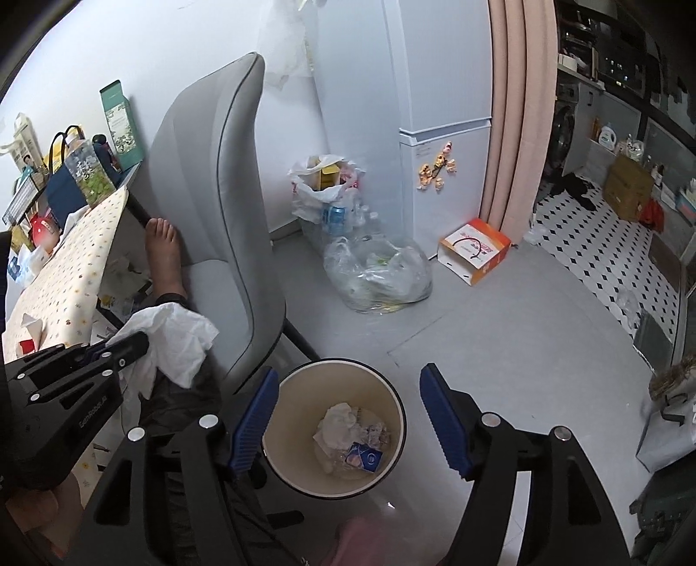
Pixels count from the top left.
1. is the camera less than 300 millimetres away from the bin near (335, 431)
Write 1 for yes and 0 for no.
0
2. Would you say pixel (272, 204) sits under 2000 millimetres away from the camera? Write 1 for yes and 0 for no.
1
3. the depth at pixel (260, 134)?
930 millimetres
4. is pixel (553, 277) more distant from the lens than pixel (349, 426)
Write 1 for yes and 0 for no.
1
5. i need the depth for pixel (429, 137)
676 millimetres
